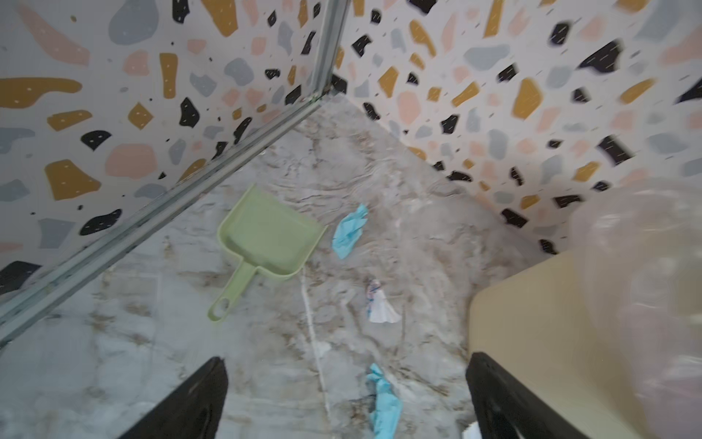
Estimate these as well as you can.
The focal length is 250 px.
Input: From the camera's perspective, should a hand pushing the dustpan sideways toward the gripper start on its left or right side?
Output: left
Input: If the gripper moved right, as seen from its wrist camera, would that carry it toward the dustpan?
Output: no
